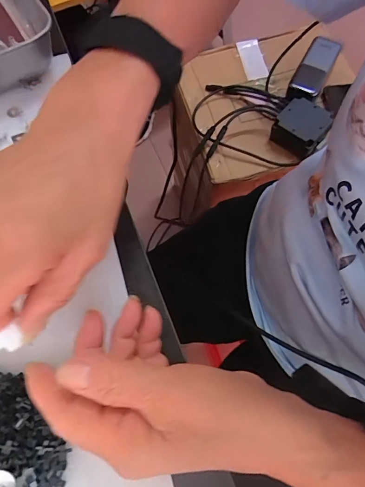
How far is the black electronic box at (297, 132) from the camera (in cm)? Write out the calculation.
Endpoints: (315, 103), (285, 149)
Real size ≈ 9.5 cm
Size in the image = √((315 − 285)² + (149 − 103)²) = 55 px
Focal length ≈ 350 px
Depth = focal length × real size / size in the image = 350 × 9.5 / 55 = 60.5 cm
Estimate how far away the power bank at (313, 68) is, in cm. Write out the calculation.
Endpoints: (324, 37), (290, 99)
Real size ≈ 12.8 cm
Size in the image = √((324 − 290)² + (99 − 37)²) = 71 px
Depth = focal length × real size / size in the image = 350 × 12.8 / 71 = 63.1 cm
